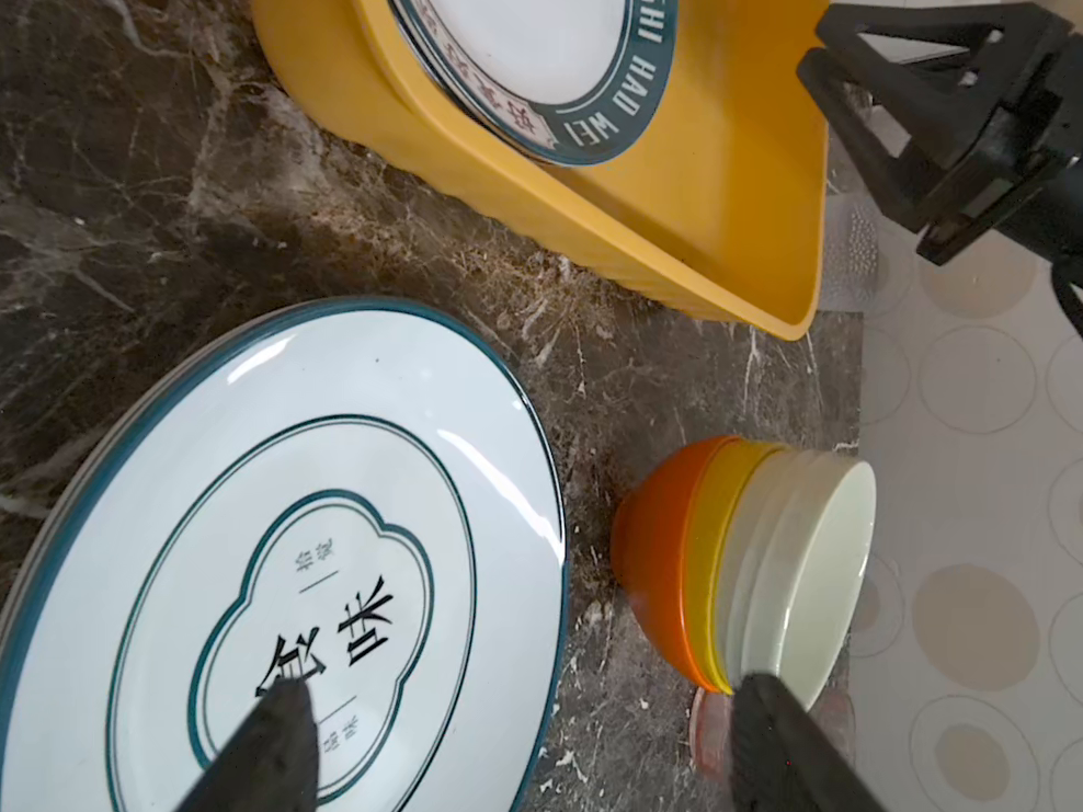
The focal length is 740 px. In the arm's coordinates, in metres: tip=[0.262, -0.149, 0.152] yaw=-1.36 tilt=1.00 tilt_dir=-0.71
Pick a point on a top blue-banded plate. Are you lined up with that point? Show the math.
Top blue-banded plate: at (307, 522)
Where the gripper would land if lowered straight down: (100, 564)
Offset right in the image: about 0.063 m
Offset up in the image: about -0.003 m
Image right, in the arm's axes = (cos(yaw), sin(yaw)) = (cos(-1.36), sin(-1.36)) = (0.209, -0.978)
Image up, in the arm's axes = (-sin(yaw), cos(yaw)) = (0.978, 0.209)
Move = offset right * image right + offset up * image up = 0.063 * (0.209, -0.978) + (-0.003) * (0.978, 0.209) = (0.010, -0.062) m
New position = tip + move = (0.262, -0.149) + (0.010, -0.062) = (0.272, -0.211) m
Distance to move = sqrt(0.010^2 + (-0.062)^2) = 0.063 m
Lined up (within 0.02 m)? 0.063 >= 0.02, so no
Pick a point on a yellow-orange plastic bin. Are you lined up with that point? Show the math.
Yellow-orange plastic bin: at (695, 220)
Where the gripper would land if lowered straight down: (100, 564)
Offset right in the image: about 0.343 m
Offset up in the image: about 0.121 m
Image right, in the arm's axes = (cos(yaw), sin(yaw)) = (cos(-1.36), sin(-1.36)) = (0.209, -0.978)
Image up, in the arm's axes = (-sin(yaw), cos(yaw)) = (0.978, 0.209)
Move = offset right * image right + offset up * image up = 0.343 * (0.209, -0.978) + 0.121 * (0.978, 0.209) = (0.190, -0.310) m
New position = tip + move = (0.262, -0.149) + (0.190, -0.310) = (0.452, -0.459) m
Distance to move = sqrt(0.190^2 + (-0.310)^2) = 0.364 m
Lined up (within 0.02 m)? 0.364 >= 0.02, so no
